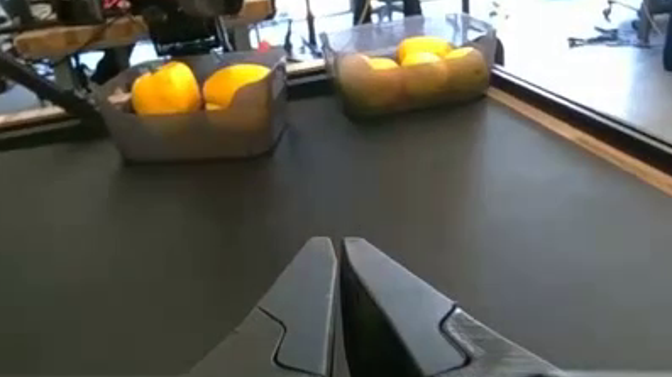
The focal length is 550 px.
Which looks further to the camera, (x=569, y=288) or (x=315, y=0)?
(x=315, y=0)

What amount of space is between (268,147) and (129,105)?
0.601 feet

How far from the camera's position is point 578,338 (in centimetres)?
32.5

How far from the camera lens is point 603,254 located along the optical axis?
0.392 m

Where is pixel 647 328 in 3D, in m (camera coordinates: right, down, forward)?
(0.177, 0.080, 0.328)

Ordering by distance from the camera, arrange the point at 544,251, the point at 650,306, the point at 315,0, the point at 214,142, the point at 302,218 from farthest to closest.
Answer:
1. the point at 315,0
2. the point at 214,142
3. the point at 302,218
4. the point at 544,251
5. the point at 650,306

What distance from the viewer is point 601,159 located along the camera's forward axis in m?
0.506

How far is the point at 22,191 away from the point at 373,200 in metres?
0.372

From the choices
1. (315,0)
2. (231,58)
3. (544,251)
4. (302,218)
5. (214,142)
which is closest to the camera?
(544,251)

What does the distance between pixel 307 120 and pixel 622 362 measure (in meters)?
0.441

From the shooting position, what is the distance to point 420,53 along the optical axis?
0.660m

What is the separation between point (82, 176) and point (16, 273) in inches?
6.94

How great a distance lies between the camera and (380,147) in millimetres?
572

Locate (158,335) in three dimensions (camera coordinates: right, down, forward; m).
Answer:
(-0.116, 0.095, 0.352)

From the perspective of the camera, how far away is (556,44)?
373.5cm

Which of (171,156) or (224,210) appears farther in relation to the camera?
(171,156)

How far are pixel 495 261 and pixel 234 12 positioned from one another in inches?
13.41

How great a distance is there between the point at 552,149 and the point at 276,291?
505 mm

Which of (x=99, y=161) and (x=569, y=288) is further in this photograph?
(x=99, y=161)

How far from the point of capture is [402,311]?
0.075m

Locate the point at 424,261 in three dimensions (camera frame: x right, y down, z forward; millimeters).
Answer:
(62, 51, 398)

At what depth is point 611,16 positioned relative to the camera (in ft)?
12.982

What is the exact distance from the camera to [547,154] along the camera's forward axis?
526 millimetres
